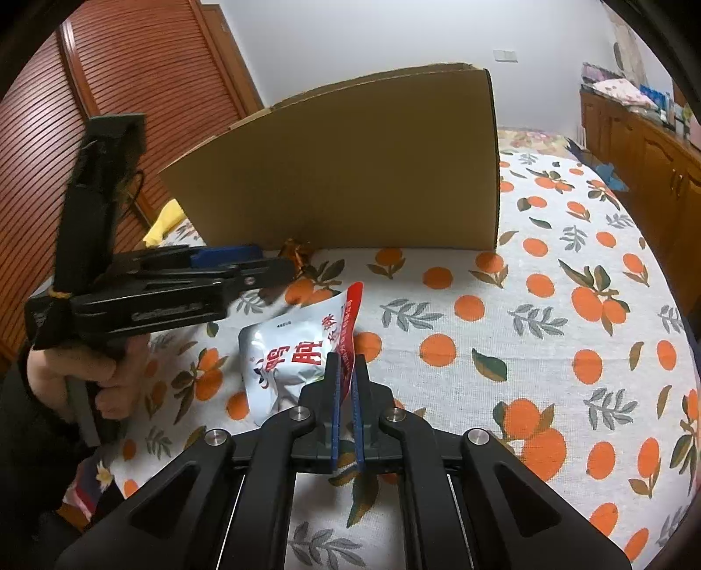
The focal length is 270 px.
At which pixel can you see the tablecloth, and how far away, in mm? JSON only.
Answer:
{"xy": [547, 343], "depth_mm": 113}

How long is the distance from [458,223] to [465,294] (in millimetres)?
48

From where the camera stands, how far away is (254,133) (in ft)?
0.514

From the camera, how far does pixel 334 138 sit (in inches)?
5.76

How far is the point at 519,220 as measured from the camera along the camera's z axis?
0.183 meters

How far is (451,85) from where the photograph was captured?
0.098 meters

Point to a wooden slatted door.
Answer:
(132, 87)

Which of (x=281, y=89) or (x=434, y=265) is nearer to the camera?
(x=434, y=265)

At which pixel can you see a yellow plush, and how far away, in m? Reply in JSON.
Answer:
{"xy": [165, 219], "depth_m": 0.631}

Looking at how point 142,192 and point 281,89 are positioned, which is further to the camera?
point 281,89

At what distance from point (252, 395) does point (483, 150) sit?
191 mm

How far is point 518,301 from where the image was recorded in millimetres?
137

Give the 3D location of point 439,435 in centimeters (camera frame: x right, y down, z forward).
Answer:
(3.1, 4.6, 7.3)

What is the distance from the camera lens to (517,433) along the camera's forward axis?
3.59 inches

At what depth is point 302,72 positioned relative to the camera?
5.088ft

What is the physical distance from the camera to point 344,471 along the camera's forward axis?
0.107 m

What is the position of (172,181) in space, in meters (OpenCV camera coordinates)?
(-0.177, -0.113, 0.222)

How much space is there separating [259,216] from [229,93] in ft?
3.989

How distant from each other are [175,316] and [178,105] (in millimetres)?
1126

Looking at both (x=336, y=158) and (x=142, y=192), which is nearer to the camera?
(x=336, y=158)
